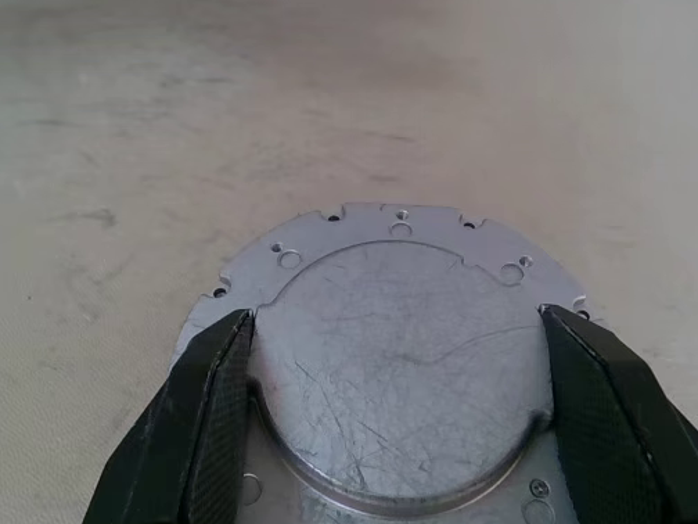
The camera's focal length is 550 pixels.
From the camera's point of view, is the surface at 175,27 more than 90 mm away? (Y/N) Y
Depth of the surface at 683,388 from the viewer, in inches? Approximately 5.3 in
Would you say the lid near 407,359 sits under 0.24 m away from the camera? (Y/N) Y
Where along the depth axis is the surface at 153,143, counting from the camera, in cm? Approximately 18.5 cm
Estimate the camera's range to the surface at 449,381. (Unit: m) Approximately 0.096 m
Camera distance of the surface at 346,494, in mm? Approximately 85 mm
